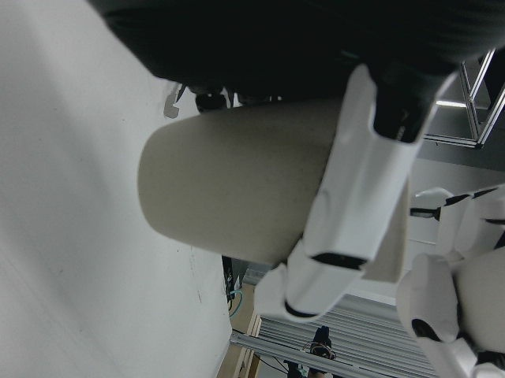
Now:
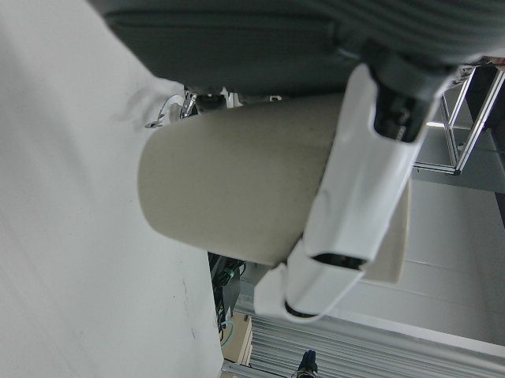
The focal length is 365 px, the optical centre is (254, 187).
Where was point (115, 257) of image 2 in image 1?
[104, 184]
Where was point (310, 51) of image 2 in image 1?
on the gripper
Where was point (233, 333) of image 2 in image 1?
[243, 304]
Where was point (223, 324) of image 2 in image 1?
[232, 294]
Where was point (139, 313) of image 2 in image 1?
[136, 260]
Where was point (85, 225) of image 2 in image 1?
[61, 131]
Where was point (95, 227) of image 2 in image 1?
[75, 138]
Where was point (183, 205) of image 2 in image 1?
moved
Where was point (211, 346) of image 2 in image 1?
[219, 314]
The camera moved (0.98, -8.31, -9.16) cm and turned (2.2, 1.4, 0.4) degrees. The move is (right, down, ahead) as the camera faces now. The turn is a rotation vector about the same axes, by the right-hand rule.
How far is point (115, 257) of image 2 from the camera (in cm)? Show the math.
In image 1: (104, 184)
Lens distortion: small
Corrected for the turn = (104, 184) rotated by (-2.2, -1.4, -0.4) degrees = (93, 199)
Disparity in y = 199 − 257 = -58 px
Pixels from centre = 199 − 187 = 12 px
Depth = (focal length × move down − pixels from centre × move ahead) / disparity = (365 × (-8.31) − 12 × (-9.16)) / (-58) = (-3033.15 − (-109.92)) / (-58) = -2923.23 / (-58) = 50.4 cm
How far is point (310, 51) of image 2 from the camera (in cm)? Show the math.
In image 1: it moves with the camera, so can't triangulate
Estimated depth ≈ 8.0 cm
